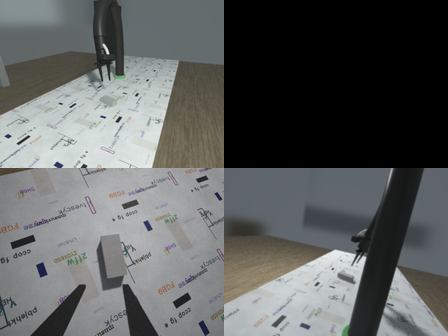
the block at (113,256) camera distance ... 187 millimeters.
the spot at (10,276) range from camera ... 181 millimeters.
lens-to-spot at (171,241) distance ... 237 millimeters.
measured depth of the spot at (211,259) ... 240 millimeters.
